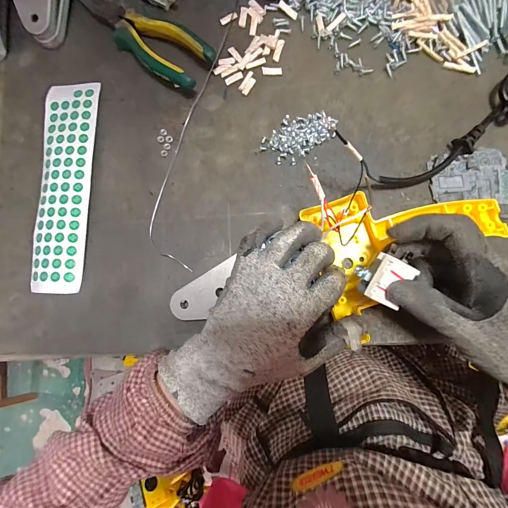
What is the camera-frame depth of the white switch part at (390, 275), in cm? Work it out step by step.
Edges: (401, 260), (378, 303)
Real span across the view ≈ 3.7 cm
Apparent span = √((401 - 378)² + (303 - 260)²) = 49 px
Focal length ≈ 290 px
Depth = focal length · real span / apparent span = 290 · 3.7 / 49 = 21.9 cm
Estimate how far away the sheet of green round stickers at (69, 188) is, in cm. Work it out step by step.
Edges: (74, 84), (56, 294)
Real span across the view ≈ 21.7 cm
Apparent span = √((74 - 56)² + (294 - 84)²) = 211 px
Depth = focal length · real span / apparent span = 290 · 21.7 / 211 = 29.8 cm
